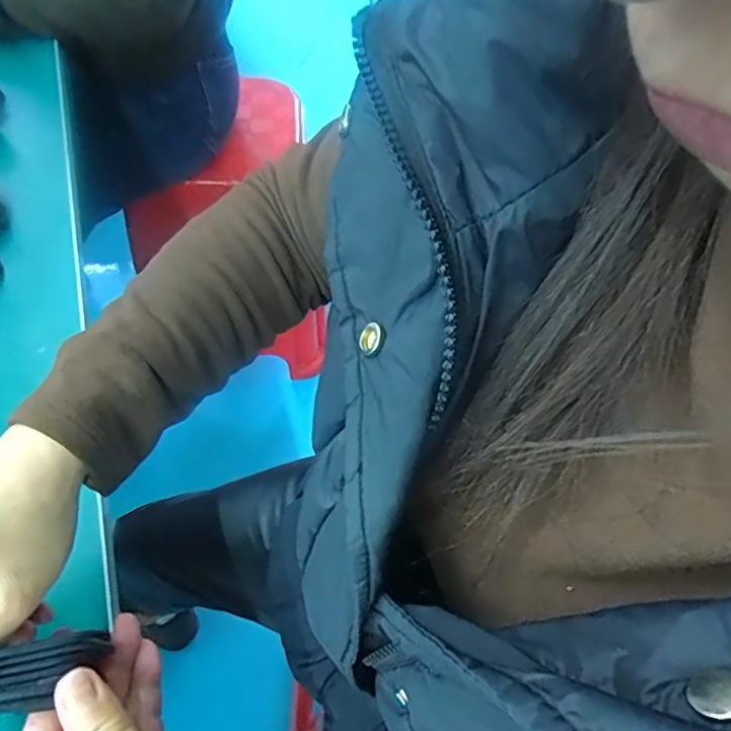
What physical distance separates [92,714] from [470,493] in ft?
0.54

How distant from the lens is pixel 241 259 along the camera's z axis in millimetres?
317

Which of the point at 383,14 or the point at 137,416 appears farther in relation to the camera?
the point at 137,416

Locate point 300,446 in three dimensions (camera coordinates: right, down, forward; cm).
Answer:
(-11.8, 14.7, 102.7)

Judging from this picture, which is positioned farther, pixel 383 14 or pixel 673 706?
pixel 383 14

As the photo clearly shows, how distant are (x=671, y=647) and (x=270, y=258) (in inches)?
10.39

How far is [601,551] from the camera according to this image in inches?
6.44

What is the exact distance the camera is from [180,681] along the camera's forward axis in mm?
874

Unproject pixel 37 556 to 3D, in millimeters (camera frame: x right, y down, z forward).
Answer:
(-129, 75, 214)

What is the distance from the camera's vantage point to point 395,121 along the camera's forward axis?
0.595 feet

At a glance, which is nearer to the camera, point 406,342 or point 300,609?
point 406,342

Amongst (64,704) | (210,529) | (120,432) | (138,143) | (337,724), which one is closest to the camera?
(64,704)

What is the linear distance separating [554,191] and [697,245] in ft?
0.13

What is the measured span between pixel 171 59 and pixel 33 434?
2.155 feet

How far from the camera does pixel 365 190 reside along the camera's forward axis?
19.3 centimetres

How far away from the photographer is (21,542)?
21.0 cm

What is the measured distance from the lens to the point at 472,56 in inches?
6.57

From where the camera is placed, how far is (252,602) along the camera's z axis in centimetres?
54.6

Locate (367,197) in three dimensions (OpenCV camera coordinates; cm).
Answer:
(0.0, -5.4, 19.2)

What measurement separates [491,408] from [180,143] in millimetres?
791

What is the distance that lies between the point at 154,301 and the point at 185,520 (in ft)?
1.12

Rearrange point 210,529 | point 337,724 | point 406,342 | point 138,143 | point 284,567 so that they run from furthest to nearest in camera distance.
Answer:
point 138,143 → point 210,529 → point 284,567 → point 337,724 → point 406,342

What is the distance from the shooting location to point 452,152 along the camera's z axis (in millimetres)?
179
